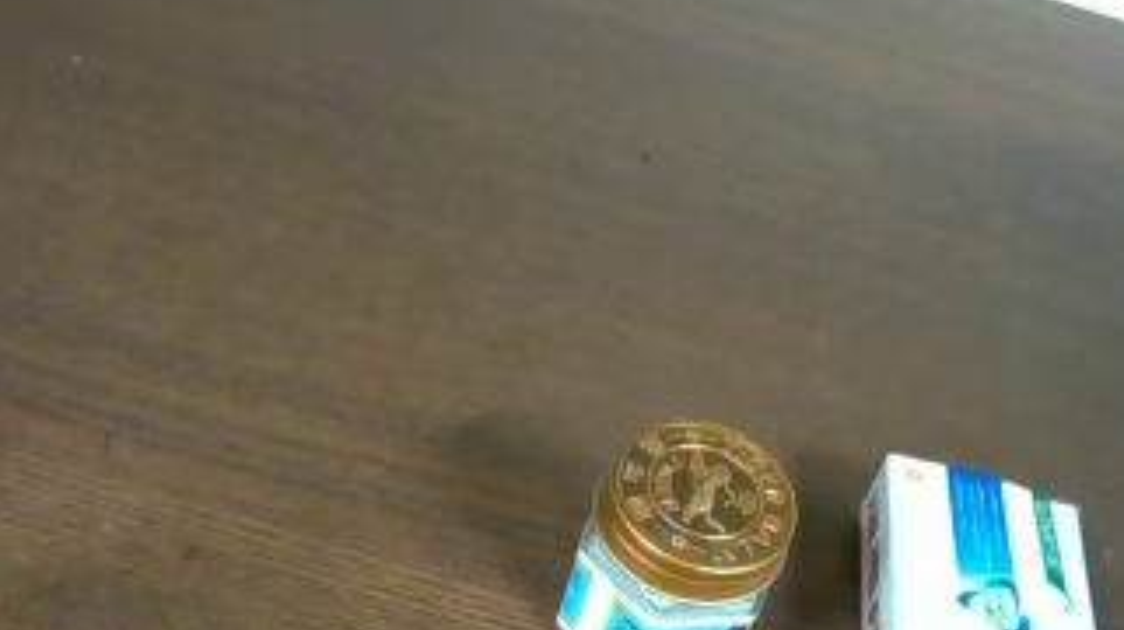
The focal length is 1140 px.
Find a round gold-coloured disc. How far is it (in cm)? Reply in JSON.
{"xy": [698, 495], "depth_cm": 22.5}
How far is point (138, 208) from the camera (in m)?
0.324
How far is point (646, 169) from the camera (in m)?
0.389
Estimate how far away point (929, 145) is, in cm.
43.9
